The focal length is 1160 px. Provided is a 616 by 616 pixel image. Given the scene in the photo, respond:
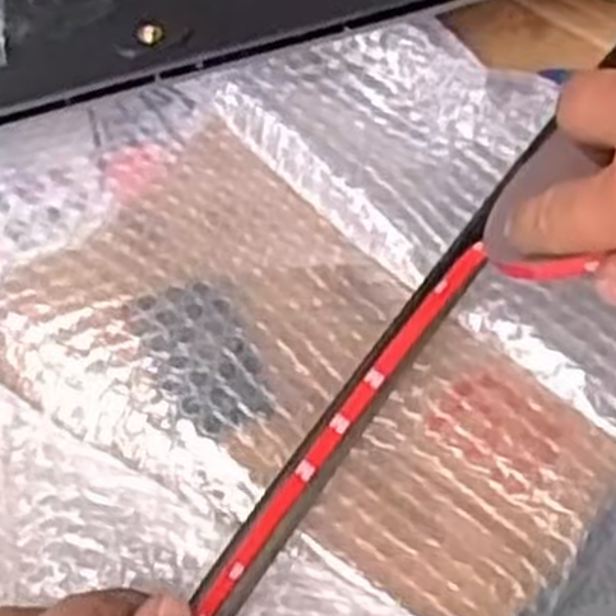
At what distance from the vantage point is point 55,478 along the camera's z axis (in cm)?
40.3

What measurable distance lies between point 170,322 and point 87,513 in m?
0.079

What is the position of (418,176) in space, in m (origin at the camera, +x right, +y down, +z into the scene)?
(0.045, -0.053, 0.488)

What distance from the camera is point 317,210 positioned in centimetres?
48.7

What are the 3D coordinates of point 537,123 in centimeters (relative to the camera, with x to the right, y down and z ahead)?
(9.7, -7.7, 50.4)

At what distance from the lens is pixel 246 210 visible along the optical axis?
0.486m

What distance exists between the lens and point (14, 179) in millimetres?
491

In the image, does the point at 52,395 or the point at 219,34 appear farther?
the point at 219,34

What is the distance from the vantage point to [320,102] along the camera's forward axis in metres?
0.511

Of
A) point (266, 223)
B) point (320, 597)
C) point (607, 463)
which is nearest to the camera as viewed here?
point (320, 597)

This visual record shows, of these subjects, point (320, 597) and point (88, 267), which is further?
point (88, 267)

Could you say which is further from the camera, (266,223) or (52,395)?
(266,223)

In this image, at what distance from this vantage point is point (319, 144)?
18.97 inches

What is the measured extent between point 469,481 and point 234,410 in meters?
0.090

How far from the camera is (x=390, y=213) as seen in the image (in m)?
0.473

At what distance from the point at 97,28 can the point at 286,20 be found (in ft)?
0.257

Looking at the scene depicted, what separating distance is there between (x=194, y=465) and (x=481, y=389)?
4.50 inches

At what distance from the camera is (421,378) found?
0.442m

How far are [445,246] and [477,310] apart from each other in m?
0.032

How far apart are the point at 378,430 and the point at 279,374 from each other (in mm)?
42

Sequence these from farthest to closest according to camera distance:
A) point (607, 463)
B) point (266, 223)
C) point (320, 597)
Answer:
point (266, 223), point (607, 463), point (320, 597)

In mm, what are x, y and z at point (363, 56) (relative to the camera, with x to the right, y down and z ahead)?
(24, -108, 521)

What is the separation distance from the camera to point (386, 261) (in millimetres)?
471
